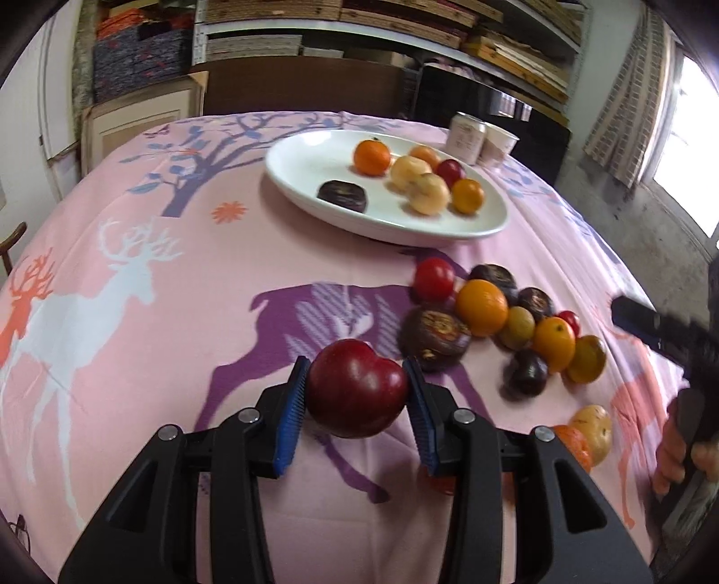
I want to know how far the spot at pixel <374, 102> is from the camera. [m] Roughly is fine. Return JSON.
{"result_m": 0.95}

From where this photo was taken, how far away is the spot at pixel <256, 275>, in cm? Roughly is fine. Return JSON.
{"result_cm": 18}

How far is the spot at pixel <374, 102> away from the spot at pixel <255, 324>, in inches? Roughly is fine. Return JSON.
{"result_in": 46}

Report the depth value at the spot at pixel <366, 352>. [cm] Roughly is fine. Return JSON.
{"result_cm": 10}

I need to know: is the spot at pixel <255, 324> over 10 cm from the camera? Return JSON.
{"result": true}

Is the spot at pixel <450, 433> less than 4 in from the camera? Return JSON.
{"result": true}

